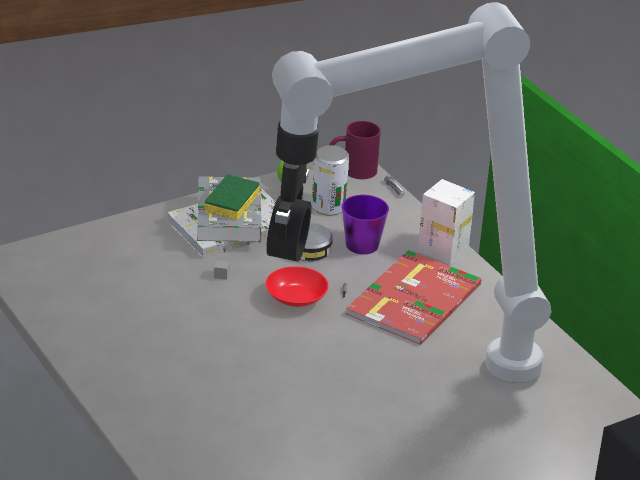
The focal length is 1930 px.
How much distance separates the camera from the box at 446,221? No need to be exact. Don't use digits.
three hundred fifty-three centimetres
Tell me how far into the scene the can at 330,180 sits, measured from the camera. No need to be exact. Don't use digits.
three hundred sixty-four centimetres
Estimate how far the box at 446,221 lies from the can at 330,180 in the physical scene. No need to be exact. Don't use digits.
twenty-five centimetres
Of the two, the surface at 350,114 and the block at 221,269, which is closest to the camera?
the block at 221,269
